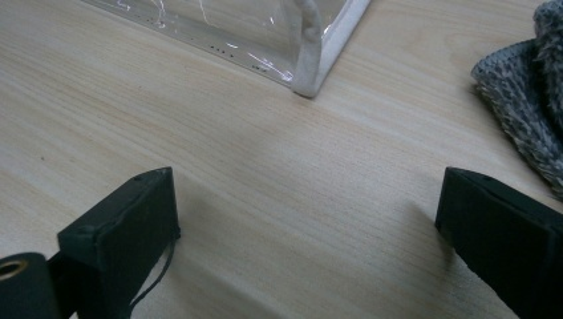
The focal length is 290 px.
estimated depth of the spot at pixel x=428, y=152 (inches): 4
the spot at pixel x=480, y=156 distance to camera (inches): 4
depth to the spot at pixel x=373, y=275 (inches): 4
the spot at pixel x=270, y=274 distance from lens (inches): 4
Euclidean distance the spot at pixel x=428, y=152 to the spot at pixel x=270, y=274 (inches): 3
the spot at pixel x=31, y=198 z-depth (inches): 4
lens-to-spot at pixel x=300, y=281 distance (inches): 4
